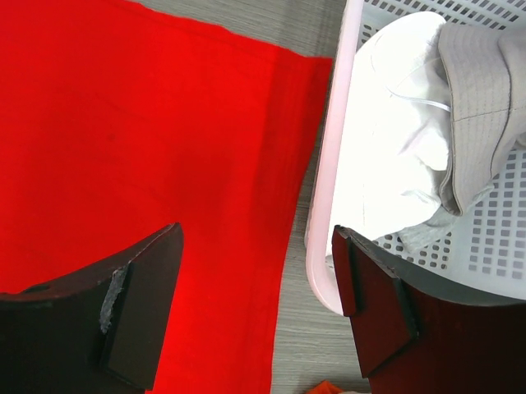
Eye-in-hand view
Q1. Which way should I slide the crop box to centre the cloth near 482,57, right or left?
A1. Right

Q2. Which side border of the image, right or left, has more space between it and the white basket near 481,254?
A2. Left

